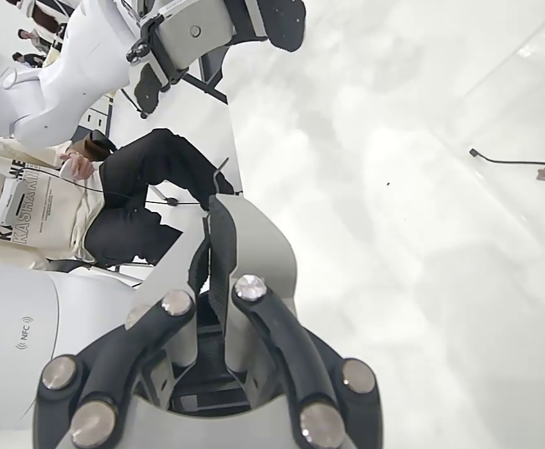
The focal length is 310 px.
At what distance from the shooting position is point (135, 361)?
0.212ft

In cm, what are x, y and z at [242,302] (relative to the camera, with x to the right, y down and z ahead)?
(-0.8, 2.0, 7.9)

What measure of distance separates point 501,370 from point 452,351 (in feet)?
0.09

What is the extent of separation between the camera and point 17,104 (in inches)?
14.28

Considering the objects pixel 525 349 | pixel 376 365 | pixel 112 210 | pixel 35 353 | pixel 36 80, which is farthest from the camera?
pixel 112 210

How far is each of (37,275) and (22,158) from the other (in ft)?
1.89

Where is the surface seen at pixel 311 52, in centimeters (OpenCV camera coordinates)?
(4.5, -19.1, 34.7)

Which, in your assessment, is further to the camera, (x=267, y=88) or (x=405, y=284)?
(x=267, y=88)

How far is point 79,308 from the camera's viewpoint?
379 millimetres

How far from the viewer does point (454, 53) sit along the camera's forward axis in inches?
9.51

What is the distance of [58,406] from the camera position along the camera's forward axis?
0.06m

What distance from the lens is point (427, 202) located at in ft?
0.78

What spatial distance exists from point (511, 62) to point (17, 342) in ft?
1.72

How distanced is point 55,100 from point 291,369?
46.1 centimetres

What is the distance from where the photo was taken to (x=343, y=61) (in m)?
0.31

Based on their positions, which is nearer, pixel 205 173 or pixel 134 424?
pixel 134 424

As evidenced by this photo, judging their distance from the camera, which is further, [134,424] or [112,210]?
[112,210]

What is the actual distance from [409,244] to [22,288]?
0.42 meters

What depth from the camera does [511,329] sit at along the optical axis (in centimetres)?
19.5

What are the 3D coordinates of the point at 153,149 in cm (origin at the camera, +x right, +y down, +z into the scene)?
(-34.8, -20.6, 85.1)

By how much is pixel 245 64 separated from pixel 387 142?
0.27 m

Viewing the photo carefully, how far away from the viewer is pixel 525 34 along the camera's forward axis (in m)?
0.21

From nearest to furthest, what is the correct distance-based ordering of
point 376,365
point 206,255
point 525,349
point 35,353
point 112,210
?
point 206,255, point 525,349, point 376,365, point 35,353, point 112,210
